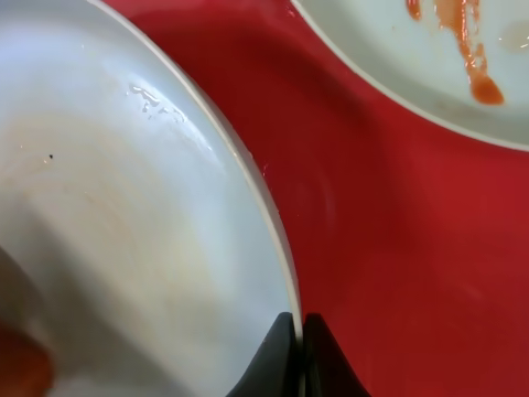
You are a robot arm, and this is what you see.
- If this photo were flipped vertically, which side would the red tray located at column 473, row 244 be on, left or right?
= right
- Compared with the spot now at the image centre, does the red tray located at column 473, row 244 slip out of the picture later or earlier when the camera turns right?
= later
